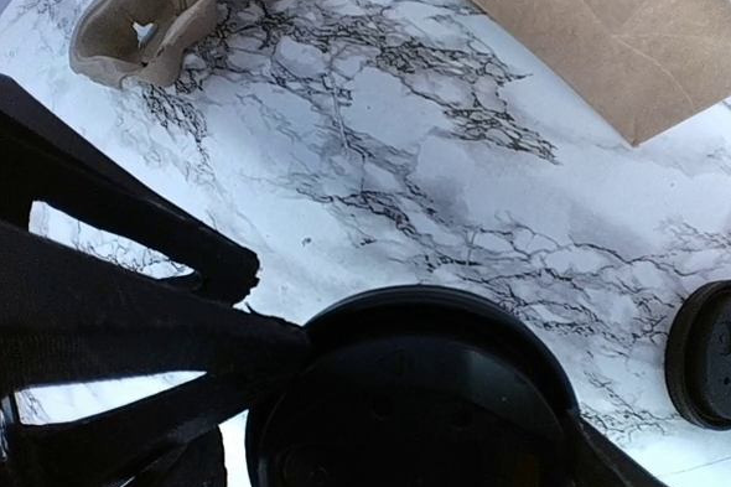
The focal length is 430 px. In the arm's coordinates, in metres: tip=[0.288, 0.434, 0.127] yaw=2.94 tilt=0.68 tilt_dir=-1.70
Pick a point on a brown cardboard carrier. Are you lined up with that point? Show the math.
Brown cardboard carrier: at (658, 26)
Where the gripper would land if lowered straight down: (389, 447)
Error right in the image ~ 0.116 m
Error up in the image ~ 0.145 m
Image right, in the arm's axes = (cos(yaw), sin(yaw)) = (cos(2.94), sin(2.94)) = (-0.980, 0.200)
Image up, in the arm's axes = (-sin(yaw), cos(yaw)) = (-0.200, -0.980)
Move = error right * image right + error up * image up = 0.116 * (-0.980, 0.200) + 0.145 * (-0.200, -0.980) = (-0.143, -0.119) m
New position = tip + move = (0.288, 0.434) + (-0.143, -0.119) = (0.145, 0.315) m
Length of the move = sqrt((-0.143)**2 + (-0.119)**2) = 0.186 m
Lined up (within 0.02 m)? 0.186 >= 0.02, so no
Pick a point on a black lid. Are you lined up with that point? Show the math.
Black lid: at (726, 355)
Where the gripper would land if lowered straight down: (389, 447)
Error right in the image ~ 0.178 m
Error up in the image ~ 0.001 m
Image right, in the arm's axes = (cos(yaw), sin(yaw)) = (cos(2.94), sin(2.94)) = (-0.980, 0.200)
Image up, in the arm's axes = (-sin(yaw), cos(yaw)) = (-0.200, -0.980)
Move = error right * image right + error up * image up = 0.178 * (-0.980, 0.200) + 0.001 * (-0.200, -0.980) = (-0.175, 0.035) m
New position = tip + move = (0.288, 0.434) + (-0.175, 0.035) = (0.113, 0.469) m
Length of the move = sqrt((-0.175)**2 + 0.035**2) = 0.178 m
Lined up (within 0.02 m)? 0.178 >= 0.02, so no
